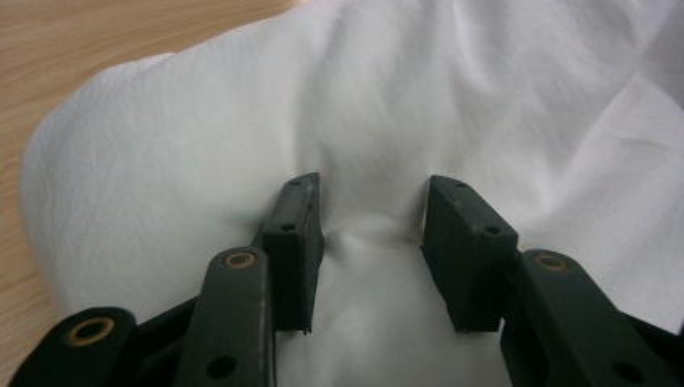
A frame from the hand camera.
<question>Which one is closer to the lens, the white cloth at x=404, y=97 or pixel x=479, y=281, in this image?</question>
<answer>Pixel x=479, y=281</answer>
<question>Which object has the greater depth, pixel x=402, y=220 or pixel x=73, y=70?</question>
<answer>Pixel x=73, y=70</answer>
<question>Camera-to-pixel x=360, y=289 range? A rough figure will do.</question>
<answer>Around 10 centimetres</answer>
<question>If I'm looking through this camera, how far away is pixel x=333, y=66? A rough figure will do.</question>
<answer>Around 12 centimetres</answer>
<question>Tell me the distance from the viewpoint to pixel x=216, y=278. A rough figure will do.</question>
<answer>Around 7 centimetres</answer>
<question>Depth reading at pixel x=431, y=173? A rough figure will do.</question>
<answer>Around 12 centimetres</answer>
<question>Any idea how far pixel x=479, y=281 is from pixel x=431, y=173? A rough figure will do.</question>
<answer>Around 5 centimetres</answer>
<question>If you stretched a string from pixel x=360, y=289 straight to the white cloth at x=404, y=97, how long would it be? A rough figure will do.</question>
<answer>Around 6 centimetres</answer>
